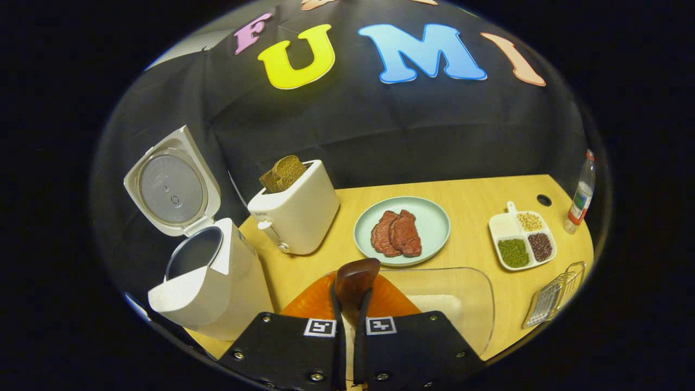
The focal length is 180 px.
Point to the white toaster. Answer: [296, 214]
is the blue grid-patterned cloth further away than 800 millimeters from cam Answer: I can't spot any blue grid-patterned cloth.
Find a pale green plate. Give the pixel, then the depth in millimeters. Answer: [434, 222], 382 millimeters
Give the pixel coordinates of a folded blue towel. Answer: No folded blue towel in view, so I can't say.
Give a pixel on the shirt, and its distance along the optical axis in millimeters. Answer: No shirt in view, so I can't say.
